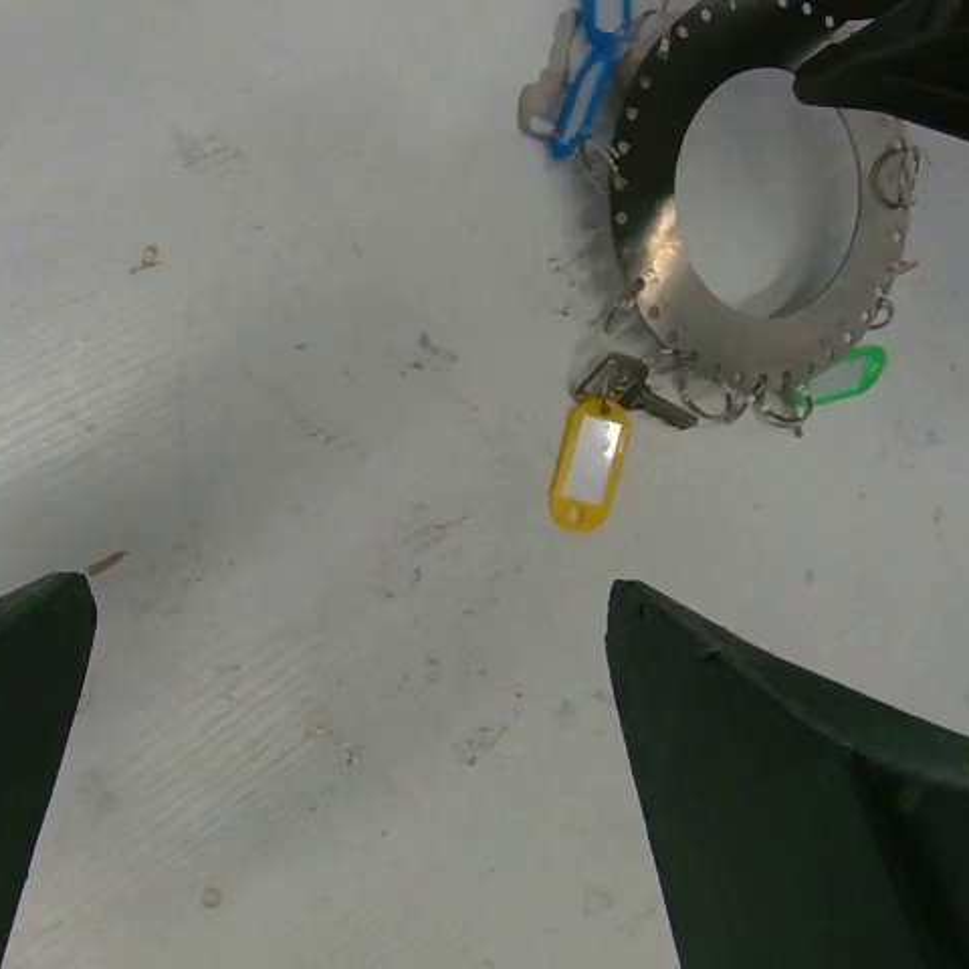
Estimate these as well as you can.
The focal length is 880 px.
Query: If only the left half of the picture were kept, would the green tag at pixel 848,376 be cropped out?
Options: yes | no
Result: yes
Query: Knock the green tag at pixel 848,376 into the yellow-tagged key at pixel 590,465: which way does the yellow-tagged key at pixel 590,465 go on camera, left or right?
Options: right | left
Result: left
